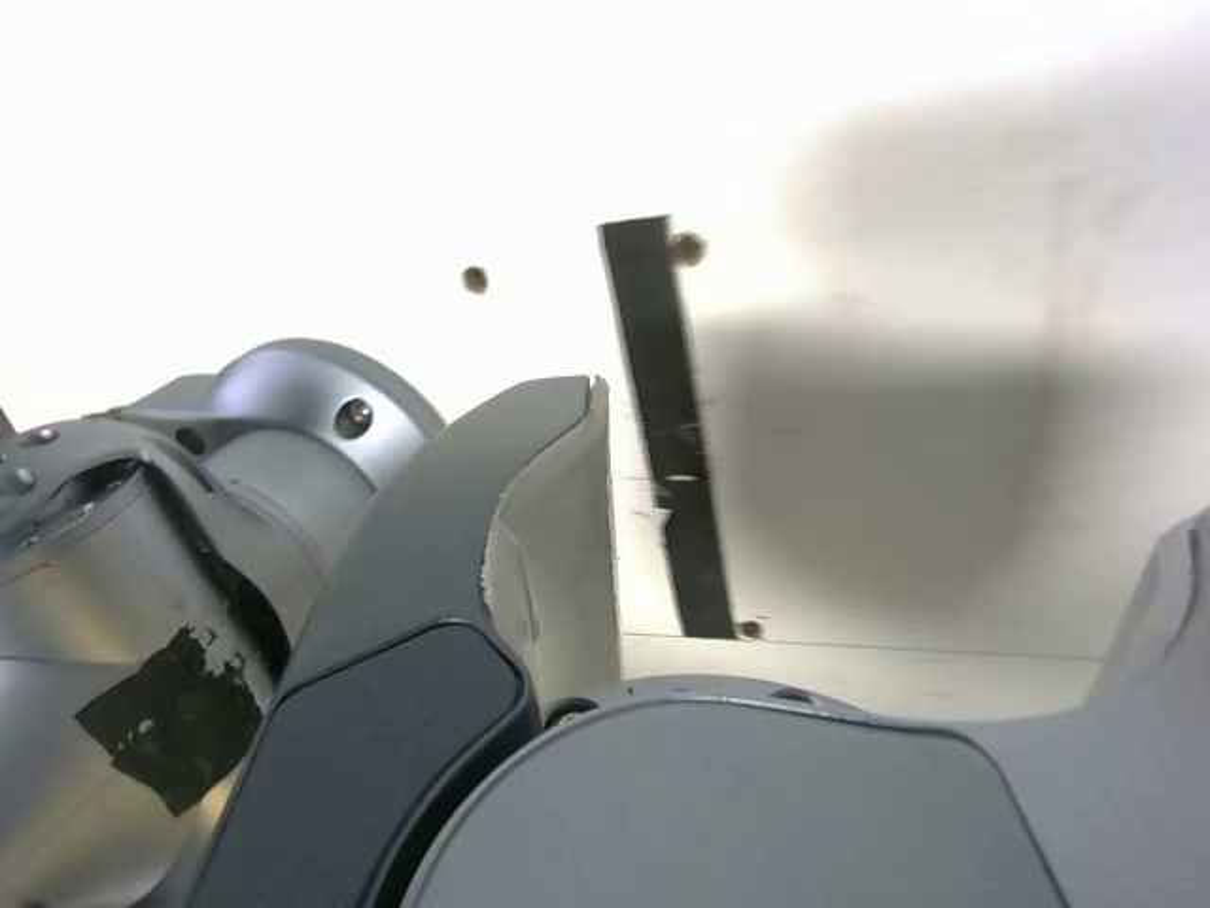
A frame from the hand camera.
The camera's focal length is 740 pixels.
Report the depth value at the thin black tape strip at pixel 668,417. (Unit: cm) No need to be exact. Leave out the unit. 23
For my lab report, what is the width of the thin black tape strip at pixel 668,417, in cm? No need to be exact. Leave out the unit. 2
